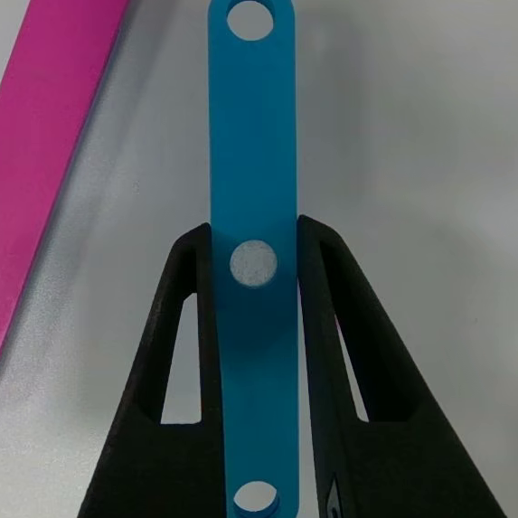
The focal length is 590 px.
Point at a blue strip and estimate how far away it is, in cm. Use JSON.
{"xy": [253, 161], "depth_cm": 12.3}
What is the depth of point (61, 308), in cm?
14.8
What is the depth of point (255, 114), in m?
0.122
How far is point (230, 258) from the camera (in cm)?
12.4
